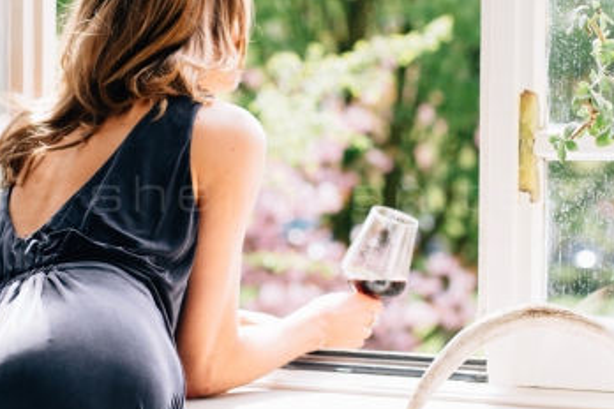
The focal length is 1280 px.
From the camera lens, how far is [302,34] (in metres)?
6.25

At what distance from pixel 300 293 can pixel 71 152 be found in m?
3.78

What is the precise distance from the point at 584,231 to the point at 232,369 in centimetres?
55

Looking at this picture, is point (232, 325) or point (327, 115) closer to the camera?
point (232, 325)

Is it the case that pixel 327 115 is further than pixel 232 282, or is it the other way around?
pixel 327 115

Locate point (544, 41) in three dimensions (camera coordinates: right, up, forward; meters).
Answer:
(0.35, 0.24, 1.89)

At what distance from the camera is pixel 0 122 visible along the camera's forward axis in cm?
211

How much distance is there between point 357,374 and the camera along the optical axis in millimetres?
2044

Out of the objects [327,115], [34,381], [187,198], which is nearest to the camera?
[34,381]

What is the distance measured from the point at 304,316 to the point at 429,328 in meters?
3.63

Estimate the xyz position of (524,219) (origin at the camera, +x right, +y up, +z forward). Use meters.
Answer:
(0.32, -0.02, 1.89)

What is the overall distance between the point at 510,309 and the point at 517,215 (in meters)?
0.26

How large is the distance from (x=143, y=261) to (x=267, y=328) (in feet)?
0.92

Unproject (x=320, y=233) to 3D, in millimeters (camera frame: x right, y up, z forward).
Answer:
(60, -132, 5778)

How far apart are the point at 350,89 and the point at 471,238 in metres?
0.90

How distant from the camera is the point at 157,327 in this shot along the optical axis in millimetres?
1631

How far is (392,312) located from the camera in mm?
5522

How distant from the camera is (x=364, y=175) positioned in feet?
19.6

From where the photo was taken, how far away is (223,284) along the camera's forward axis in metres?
1.77

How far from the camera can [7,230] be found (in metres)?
1.78

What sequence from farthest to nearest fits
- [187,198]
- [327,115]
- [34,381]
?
[327,115]
[187,198]
[34,381]

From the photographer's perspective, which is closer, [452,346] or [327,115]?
[452,346]

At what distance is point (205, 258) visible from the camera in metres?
1.77
